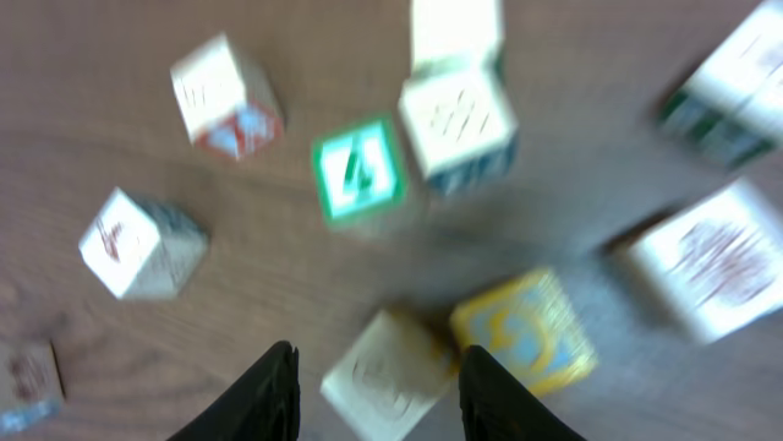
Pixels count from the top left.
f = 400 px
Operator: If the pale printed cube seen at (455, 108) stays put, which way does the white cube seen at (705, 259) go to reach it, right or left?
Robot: left
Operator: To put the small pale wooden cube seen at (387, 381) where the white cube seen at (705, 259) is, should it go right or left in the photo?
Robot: right
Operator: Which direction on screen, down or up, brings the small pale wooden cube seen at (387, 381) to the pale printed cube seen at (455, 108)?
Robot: up
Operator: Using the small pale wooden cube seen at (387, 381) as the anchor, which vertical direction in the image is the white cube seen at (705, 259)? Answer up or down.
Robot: up
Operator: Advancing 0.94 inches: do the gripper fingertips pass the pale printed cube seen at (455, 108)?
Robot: nope
